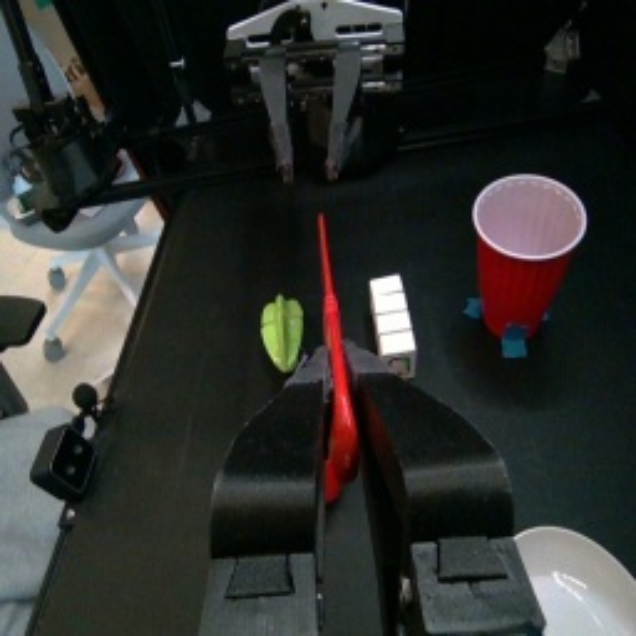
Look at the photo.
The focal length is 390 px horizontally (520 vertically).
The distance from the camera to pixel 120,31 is 760 mm.
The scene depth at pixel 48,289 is 1886 mm.
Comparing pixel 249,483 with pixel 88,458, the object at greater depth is pixel 88,458.
